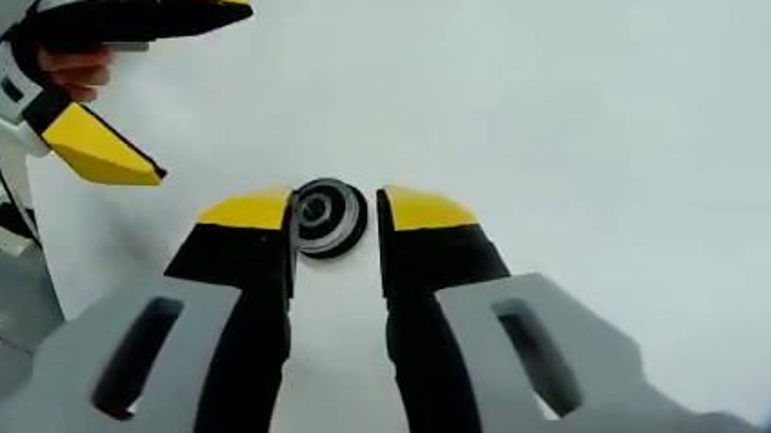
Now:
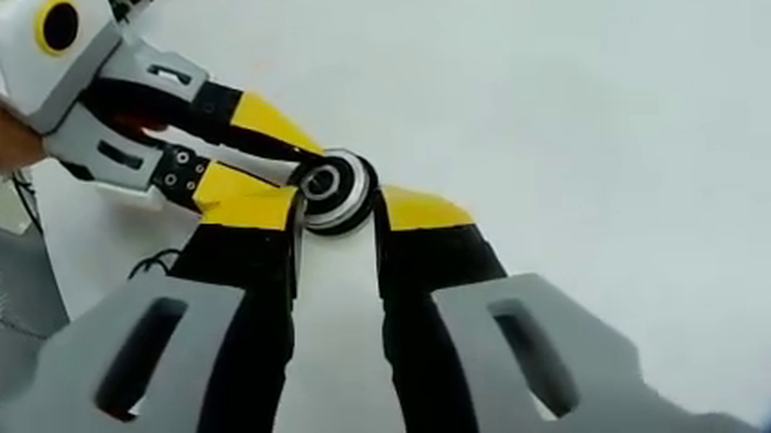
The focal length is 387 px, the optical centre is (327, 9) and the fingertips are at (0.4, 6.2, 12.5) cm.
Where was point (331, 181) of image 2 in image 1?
[324, 209]
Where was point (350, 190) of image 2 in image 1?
[341, 216]
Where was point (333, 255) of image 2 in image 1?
[327, 278]
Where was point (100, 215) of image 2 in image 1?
[103, 239]
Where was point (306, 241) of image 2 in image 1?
[300, 262]
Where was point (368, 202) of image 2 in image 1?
[359, 229]
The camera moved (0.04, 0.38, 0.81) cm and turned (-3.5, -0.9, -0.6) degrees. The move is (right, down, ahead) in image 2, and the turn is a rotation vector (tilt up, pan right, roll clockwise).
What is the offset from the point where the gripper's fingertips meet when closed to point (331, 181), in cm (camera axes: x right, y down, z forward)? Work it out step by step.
In image 1: (324, 209)
Lens distortion: too large to triangulate
Depth ~ 16.4 cm
Right of the camera ~ 0.2 cm
Down from the camera ~ 7.8 cm
Offset = (right, down, depth) - fingertips = (0.2, 7.8, 16.4) - (0.4, 6.2, 12.5) = (-0.2, 1.6, 3.9) cm
Between the fingers? no
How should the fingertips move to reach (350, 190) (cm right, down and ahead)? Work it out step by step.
In image 1: (341, 216)
Lens distortion: too large to triangulate
Depth ~ 15.5 cm
Right of the camera ~ 1.0 cm
Down from the camera ~ 7.8 cm
Offset = (right, down, depth) - fingertips = (1.0, 7.8, 15.5) - (0.4, 6.2, 12.5) = (0.6, 1.6, 3.0) cm
Between the fingers? no
